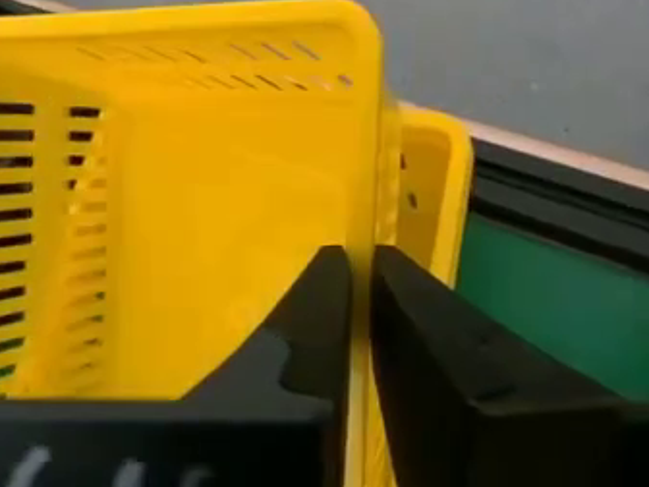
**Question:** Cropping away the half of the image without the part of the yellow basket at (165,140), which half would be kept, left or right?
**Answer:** left

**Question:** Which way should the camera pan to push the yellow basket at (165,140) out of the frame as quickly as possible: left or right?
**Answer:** right

